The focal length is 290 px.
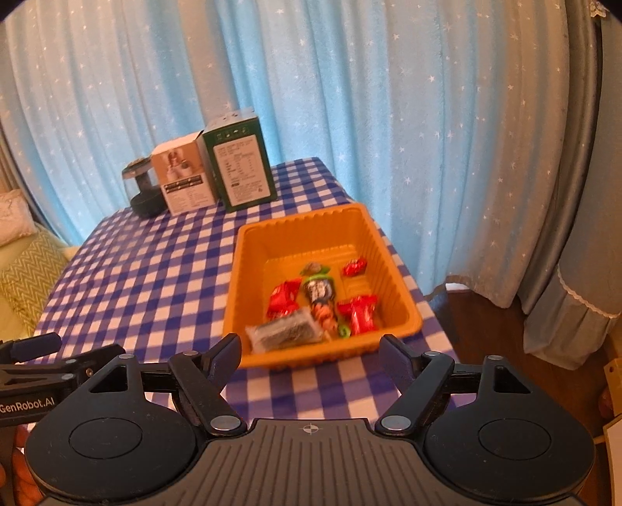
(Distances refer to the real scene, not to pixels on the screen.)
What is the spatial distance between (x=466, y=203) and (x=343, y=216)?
2.570ft

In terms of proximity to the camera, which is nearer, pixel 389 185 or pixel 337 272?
pixel 337 272

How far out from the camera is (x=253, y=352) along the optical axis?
1.096 ft

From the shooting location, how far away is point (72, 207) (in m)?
1.123

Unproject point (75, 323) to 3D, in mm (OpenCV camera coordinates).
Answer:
(-492, 114, 458)

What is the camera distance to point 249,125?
0.556 metres

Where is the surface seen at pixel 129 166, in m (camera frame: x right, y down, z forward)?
(-0.518, -0.294, 0.683)

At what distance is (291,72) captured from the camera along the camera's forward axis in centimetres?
70.9

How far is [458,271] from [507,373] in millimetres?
1355

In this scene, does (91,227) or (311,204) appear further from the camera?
(91,227)

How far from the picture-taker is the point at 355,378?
31.7 centimetres

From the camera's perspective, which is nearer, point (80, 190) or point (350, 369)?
point (350, 369)

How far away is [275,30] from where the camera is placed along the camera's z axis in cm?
62.2

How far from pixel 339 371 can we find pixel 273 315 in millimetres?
120

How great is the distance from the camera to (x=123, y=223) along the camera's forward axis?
2.523 feet

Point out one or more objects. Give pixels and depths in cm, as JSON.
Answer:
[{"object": "dark jar", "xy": [143, 191], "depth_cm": 73.5}, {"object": "orange tray", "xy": [249, 249], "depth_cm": 46.4}]

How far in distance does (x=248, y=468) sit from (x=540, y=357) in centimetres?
144.0

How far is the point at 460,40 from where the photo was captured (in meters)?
0.587
